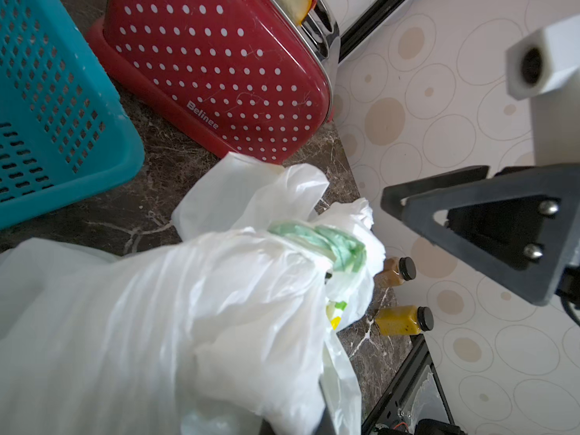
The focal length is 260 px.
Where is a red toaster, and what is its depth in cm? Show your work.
Pixel: (231, 71)
Opposite edges: (119, 81), (333, 81)
Size in pixels = 333 - 119 = 214 px
Actual size ≈ 25.7 cm
Depth = focal length * actual size / size in pixels = 260 * 25.7 / 214 = 31.2 cm
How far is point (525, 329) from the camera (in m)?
0.56
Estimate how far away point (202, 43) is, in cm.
27.2
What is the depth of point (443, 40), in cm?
55.8
